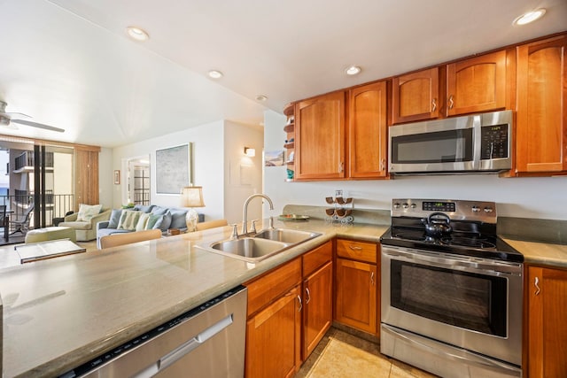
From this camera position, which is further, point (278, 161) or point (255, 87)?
point (278, 161)

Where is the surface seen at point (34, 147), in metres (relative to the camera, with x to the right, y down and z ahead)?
(-6.17, -1.03, 5.53)

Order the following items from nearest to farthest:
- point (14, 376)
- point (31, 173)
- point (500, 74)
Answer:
point (14, 376), point (500, 74), point (31, 173)

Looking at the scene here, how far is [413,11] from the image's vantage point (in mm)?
1245

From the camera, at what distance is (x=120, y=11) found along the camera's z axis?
49.0 inches

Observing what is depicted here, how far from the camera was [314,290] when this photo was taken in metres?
1.62

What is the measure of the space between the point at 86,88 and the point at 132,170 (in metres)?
4.27

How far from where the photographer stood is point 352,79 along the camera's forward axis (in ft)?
6.61

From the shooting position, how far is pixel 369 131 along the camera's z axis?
2064 mm

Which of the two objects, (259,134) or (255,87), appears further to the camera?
(259,134)

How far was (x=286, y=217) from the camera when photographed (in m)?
2.62

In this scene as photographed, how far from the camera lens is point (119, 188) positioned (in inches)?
263

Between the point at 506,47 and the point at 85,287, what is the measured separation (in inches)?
108

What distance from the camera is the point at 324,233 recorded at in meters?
1.83

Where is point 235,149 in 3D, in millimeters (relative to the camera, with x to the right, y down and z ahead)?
(-926, -764, 4289)

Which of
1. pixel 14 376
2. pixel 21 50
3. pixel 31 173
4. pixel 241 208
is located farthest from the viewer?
pixel 31 173

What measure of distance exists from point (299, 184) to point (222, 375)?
2.13 m

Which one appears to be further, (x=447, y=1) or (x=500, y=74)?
(x=500, y=74)

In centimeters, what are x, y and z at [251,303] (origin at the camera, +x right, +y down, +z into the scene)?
(-15, 53, 105)

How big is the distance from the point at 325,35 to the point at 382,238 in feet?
4.77

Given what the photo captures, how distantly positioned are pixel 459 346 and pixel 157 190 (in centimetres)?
571

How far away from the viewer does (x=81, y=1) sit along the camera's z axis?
1195 mm

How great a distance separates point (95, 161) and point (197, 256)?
7324 mm
